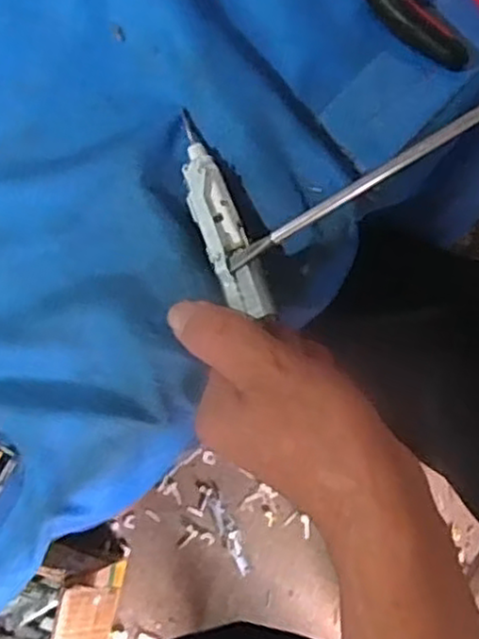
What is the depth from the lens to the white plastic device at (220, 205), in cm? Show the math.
Edge pixels: (183, 115), (263, 319)
Physical size across the line of sight ≈ 9.9 cm
Size in the image = √((263 − 183)² + (319 − 115)²) = 219 px
Focal length ≈ 700 px
Depth = focal length × physical size ÷ size in the image = 700 × 9.9 ÷ 219 = 31.6 cm
